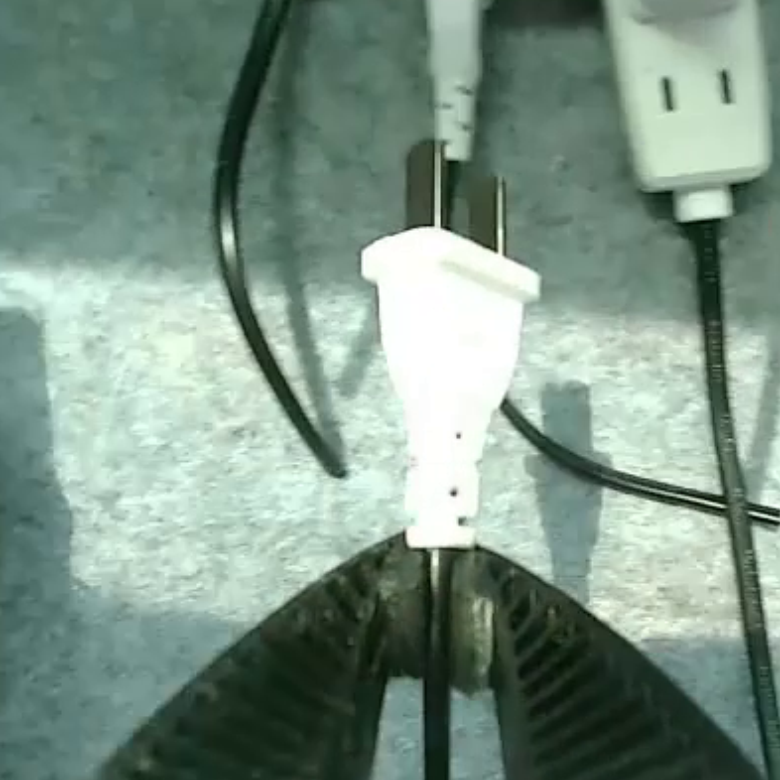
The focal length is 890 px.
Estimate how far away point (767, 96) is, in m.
0.204
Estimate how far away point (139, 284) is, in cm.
21.3
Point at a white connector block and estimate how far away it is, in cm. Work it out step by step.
Position in the image: (691, 76)
Edges: (616, 70), (762, 49)
Size in the image = √((762 − 616)² + (70 − 49)²) = 148 px
Actual size ≈ 3.0 cm
Depth = focal length × actual size ÷ size in the image = 890 × 3.0 ÷ 148 = 18.0 cm
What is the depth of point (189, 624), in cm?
22.4
